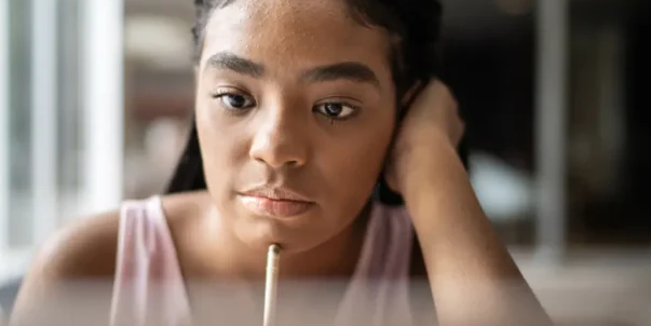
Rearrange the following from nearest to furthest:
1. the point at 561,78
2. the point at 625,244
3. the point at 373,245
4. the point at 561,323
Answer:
1. the point at 561,323
2. the point at 373,245
3. the point at 625,244
4. the point at 561,78

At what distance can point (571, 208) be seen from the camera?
43.2 inches

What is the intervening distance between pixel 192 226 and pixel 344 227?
10 centimetres

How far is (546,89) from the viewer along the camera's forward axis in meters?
1.35

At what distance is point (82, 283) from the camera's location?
0.44 meters

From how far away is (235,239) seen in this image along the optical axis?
0.43 meters

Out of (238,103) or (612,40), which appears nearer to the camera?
(238,103)

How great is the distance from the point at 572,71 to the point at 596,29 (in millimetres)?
87

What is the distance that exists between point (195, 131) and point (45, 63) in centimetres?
15

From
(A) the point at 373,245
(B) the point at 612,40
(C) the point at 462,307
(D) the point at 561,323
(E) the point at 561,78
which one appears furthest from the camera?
(E) the point at 561,78

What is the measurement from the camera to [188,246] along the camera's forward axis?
458 mm

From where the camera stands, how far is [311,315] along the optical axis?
364mm

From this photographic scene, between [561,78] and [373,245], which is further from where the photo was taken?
[561,78]

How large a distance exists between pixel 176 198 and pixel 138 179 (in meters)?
0.03

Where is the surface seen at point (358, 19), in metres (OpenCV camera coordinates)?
(0.02, -0.08, 0.41)

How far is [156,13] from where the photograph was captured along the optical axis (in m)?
0.50

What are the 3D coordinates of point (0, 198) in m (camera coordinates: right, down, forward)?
(-0.22, 0.02, 0.50)

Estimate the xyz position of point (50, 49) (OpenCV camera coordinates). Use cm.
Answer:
(-20, -8, 52)

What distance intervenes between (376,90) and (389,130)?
1.2 inches

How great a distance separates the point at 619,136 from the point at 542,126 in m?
0.22

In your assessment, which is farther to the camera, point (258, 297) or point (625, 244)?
point (625, 244)

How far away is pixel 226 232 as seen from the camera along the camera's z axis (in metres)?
0.44

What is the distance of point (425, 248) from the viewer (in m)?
0.44
